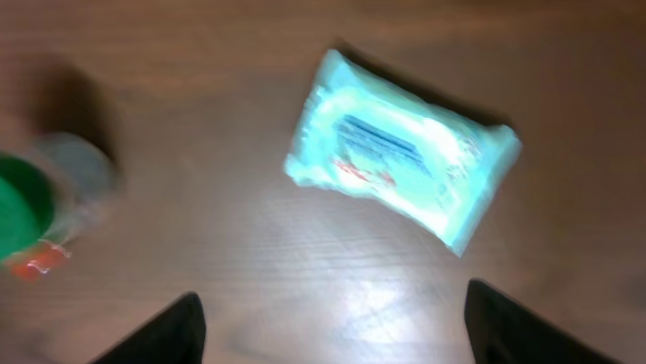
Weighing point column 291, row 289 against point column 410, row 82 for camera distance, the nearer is point column 410, row 82.
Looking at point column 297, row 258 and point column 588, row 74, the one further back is point column 297, row 258.
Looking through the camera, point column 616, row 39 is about 22.1 centimetres away.
